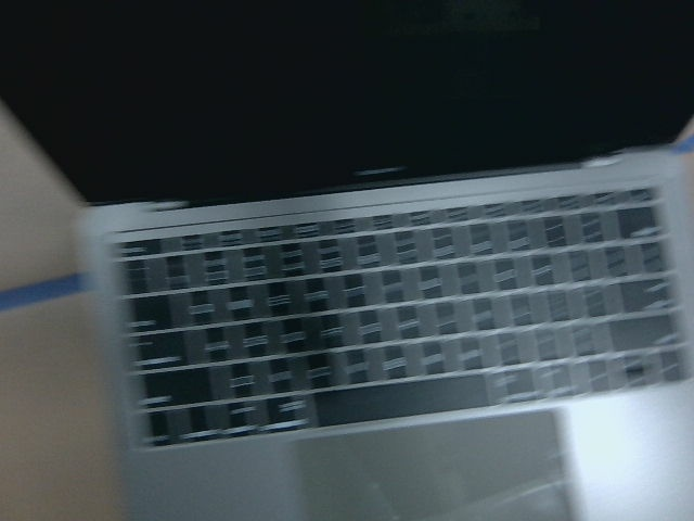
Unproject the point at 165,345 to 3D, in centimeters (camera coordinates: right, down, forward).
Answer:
(-8.9, 4.0, 24.6)

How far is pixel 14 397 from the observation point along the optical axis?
0.808ft

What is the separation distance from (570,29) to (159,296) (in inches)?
8.35

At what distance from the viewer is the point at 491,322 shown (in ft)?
0.828

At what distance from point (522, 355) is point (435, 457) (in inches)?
2.61

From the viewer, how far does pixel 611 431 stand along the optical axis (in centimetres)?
25.3

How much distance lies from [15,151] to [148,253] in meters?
0.085

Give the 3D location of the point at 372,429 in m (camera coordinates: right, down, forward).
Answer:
(0.012, 0.081, 0.248)

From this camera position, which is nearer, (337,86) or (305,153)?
(337,86)

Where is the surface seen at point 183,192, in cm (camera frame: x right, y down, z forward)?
(-8.3, -3.6, 25.7)

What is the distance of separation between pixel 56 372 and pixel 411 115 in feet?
0.688

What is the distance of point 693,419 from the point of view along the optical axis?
256mm

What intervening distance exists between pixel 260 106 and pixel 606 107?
157mm

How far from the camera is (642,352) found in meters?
0.256

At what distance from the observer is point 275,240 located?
0.251m

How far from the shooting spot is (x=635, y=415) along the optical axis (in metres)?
0.254

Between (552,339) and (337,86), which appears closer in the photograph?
(337,86)

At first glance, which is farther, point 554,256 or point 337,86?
point 554,256

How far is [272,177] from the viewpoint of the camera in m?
0.252

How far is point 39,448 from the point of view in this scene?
9.66 inches

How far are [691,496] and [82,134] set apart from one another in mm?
337
